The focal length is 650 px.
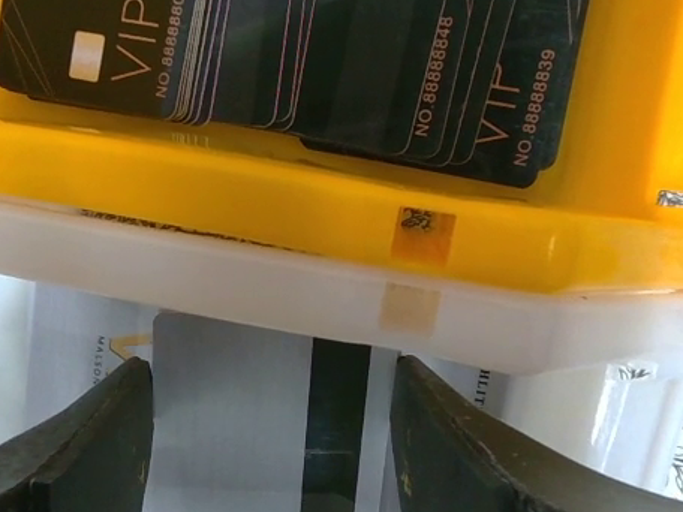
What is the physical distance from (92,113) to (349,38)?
6.3 cm

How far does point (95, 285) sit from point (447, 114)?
0.087 metres

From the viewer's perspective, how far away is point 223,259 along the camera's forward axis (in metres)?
0.085

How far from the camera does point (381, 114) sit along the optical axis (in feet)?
0.476

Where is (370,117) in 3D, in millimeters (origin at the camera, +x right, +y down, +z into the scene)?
(6, -30, 145)

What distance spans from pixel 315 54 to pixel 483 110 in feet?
0.126

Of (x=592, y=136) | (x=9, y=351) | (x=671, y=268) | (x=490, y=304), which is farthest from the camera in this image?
(x=9, y=351)

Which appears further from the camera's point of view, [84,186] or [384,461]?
[384,461]

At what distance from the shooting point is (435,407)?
0.364 ft

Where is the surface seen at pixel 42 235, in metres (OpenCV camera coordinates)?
(-0.042, -0.003, 0.088)

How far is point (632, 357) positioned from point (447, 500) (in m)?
0.036

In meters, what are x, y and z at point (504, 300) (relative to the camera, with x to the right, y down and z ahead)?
(0.020, 0.006, 0.083)

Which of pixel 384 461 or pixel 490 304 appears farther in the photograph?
pixel 384 461

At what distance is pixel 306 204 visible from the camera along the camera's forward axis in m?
0.083

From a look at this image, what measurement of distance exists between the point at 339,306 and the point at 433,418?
3.6 centimetres

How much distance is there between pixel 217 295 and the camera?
0.086 m

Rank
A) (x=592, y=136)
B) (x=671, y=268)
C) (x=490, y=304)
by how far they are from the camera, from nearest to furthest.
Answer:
(x=490, y=304) < (x=671, y=268) < (x=592, y=136)

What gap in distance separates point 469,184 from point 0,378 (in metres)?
0.139

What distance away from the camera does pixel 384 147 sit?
0.146 meters

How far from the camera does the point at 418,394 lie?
0.401 ft

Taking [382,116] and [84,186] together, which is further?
[382,116]

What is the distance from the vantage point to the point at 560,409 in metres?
0.120

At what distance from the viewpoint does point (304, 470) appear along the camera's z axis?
0.478ft
